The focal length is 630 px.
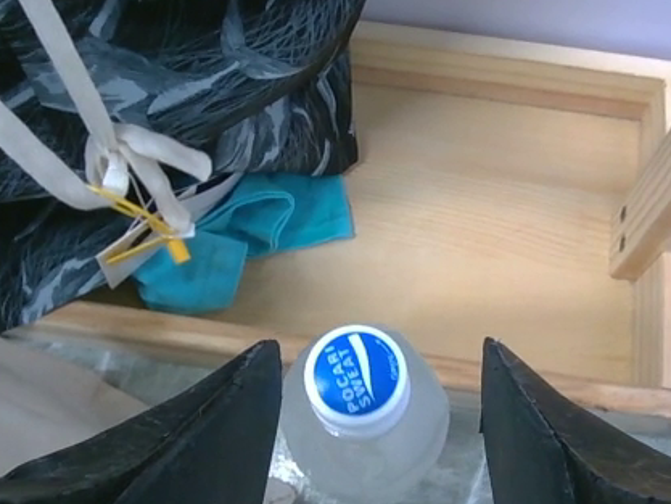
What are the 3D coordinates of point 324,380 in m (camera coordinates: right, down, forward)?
(-0.003, 0.036, 0.179)

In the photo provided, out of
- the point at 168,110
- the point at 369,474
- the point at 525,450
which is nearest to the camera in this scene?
the point at 525,450

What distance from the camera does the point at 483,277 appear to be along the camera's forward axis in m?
0.402

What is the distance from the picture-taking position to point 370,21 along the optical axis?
43.7 centimetres

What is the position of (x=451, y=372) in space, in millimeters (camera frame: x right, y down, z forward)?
(62, 64, 330)

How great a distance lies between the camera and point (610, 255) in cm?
39.9

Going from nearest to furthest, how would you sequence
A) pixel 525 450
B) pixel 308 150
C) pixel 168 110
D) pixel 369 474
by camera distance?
pixel 525 450 → pixel 369 474 → pixel 168 110 → pixel 308 150

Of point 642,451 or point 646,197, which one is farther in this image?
point 646,197

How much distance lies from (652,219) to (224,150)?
0.236 meters

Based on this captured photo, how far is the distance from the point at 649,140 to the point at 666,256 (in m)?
0.103

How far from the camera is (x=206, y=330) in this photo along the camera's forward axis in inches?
13.92

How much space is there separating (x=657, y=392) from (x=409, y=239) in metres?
0.178

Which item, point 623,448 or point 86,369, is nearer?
point 623,448

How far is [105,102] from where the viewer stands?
0.982 ft

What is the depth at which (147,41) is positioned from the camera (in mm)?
301

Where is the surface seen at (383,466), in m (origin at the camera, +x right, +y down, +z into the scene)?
(0.016, 0.072, 0.208)

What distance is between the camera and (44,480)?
0.073 metres

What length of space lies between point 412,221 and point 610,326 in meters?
0.144

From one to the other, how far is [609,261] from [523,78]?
0.450 feet

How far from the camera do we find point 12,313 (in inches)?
14.38

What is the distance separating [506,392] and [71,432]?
17.6 cm

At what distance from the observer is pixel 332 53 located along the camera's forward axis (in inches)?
13.23
